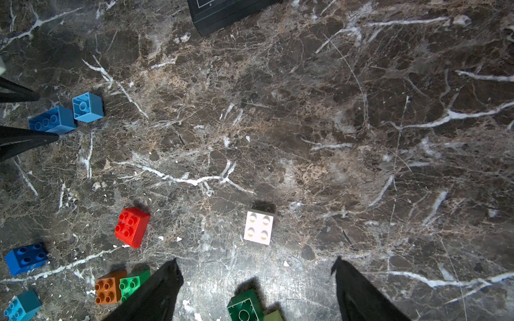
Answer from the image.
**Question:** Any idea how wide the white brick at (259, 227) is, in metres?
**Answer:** 0.032

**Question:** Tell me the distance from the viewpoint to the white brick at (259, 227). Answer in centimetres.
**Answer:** 21.5

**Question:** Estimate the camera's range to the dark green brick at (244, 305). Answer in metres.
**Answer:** 0.215

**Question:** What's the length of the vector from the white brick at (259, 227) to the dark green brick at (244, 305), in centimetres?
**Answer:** 8.9

